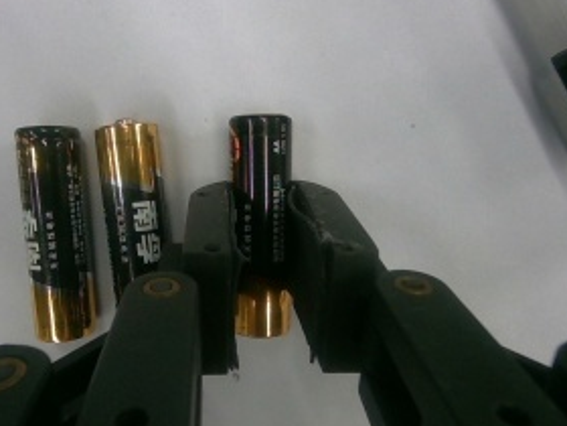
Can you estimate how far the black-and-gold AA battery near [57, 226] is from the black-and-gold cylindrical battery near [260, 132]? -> 1.9 in or so.
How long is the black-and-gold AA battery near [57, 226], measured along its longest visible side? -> 1.9 in end to end.
